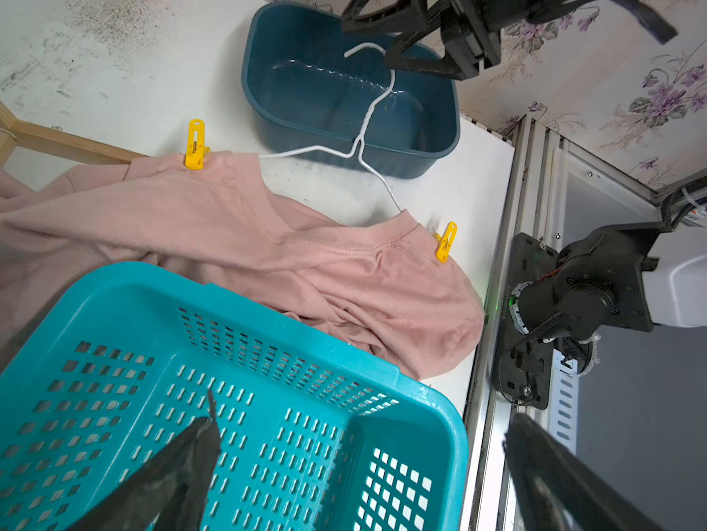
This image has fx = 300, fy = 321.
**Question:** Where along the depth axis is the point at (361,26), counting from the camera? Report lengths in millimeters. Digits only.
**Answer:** 223

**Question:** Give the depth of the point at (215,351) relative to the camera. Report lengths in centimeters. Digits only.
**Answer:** 25

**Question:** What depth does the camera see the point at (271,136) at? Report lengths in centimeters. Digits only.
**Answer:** 32

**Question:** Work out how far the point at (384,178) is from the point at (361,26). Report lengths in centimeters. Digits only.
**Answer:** 17

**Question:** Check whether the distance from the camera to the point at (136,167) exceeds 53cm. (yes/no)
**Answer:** No.

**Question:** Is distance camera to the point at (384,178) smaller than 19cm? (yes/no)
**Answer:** No.

